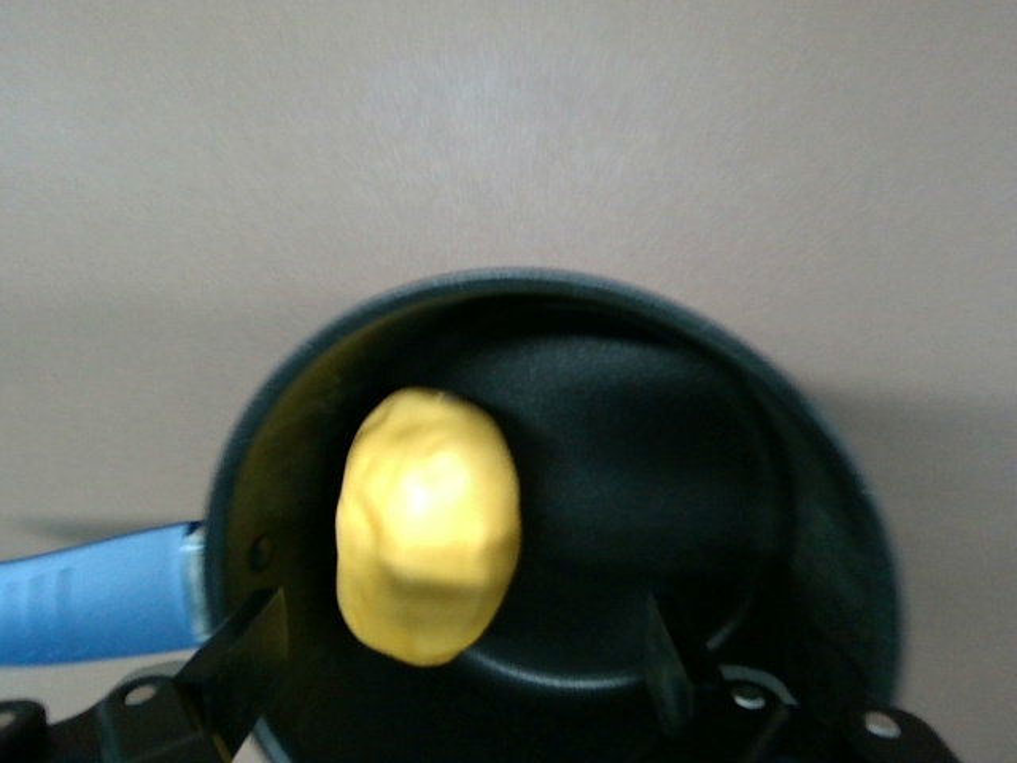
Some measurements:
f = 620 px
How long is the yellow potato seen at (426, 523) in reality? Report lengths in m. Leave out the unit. 0.085
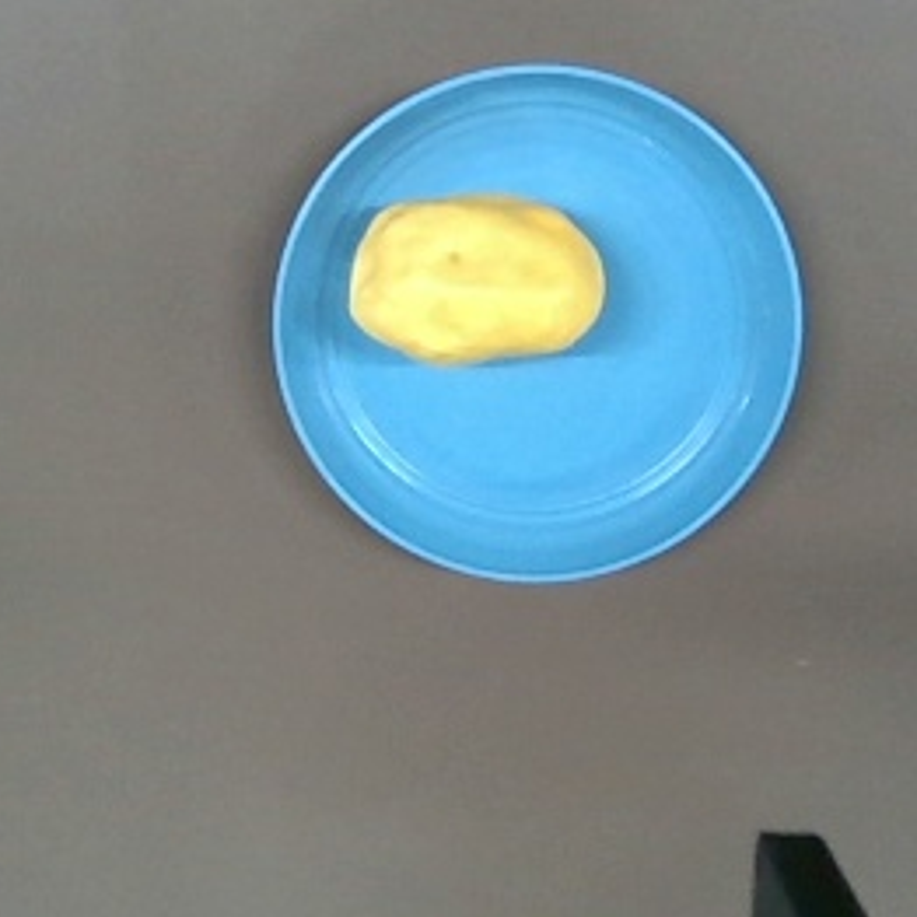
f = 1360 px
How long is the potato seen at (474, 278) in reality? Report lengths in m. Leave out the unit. 0.090
